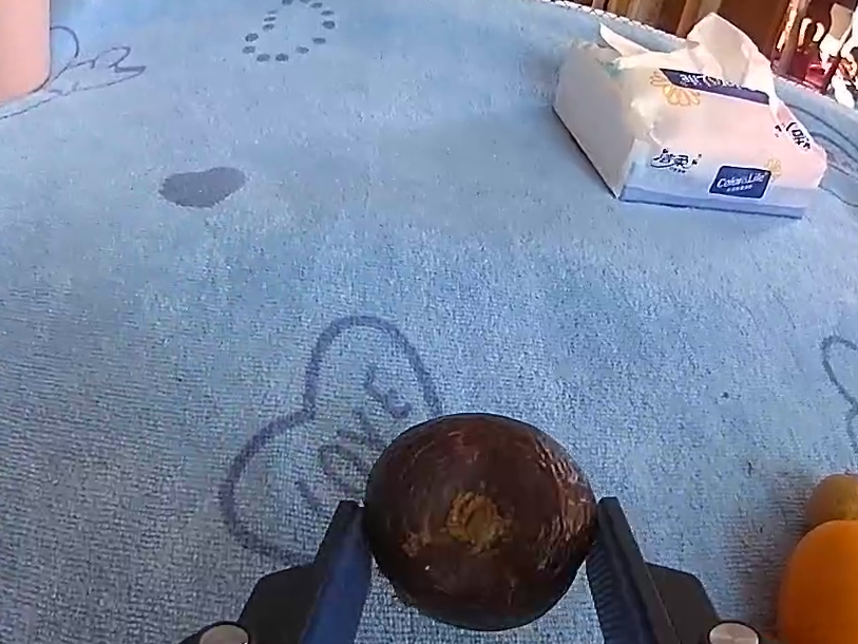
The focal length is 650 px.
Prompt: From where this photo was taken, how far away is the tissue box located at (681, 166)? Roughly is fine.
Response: Somewhere near 11 inches.

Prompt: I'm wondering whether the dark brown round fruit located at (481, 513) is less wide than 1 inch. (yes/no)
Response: no

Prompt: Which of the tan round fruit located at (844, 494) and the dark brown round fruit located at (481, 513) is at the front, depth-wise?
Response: That's the dark brown round fruit.

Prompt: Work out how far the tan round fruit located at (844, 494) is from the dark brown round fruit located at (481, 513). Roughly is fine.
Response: approx 5 inches

